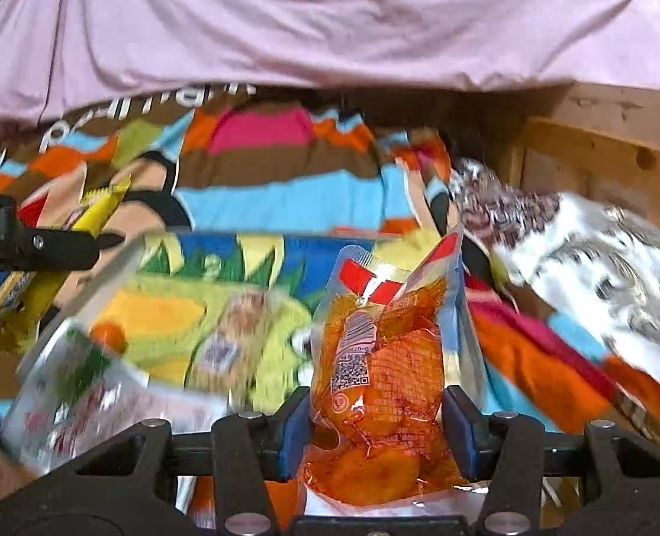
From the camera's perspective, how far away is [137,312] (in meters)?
0.41

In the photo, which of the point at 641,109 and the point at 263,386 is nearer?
the point at 263,386

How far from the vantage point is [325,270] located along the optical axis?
17.97 inches

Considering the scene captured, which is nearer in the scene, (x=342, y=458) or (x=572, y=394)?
(x=342, y=458)

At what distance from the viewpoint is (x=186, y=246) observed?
486 mm

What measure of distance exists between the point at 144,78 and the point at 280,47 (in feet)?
0.77

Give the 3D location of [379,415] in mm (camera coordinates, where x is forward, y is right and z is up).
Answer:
(121, 14, -42)

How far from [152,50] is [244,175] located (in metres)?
0.35

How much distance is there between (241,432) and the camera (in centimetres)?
8.7

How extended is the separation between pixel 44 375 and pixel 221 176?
1.218ft

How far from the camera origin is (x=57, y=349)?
0.25 meters

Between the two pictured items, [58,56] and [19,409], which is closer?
[19,409]

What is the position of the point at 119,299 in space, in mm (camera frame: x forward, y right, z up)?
(425, -221, -30)

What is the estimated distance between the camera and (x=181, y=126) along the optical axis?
590 mm

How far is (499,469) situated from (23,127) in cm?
100.6

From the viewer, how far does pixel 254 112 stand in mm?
629

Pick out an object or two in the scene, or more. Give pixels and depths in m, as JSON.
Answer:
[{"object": "wrapped snack", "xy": [226, 344], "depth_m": 0.311}, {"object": "floral cloth", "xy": [640, 297], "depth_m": 0.290}, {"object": "orange snack pouch", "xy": [386, 374], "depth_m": 0.128}]

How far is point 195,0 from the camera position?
2.155 ft
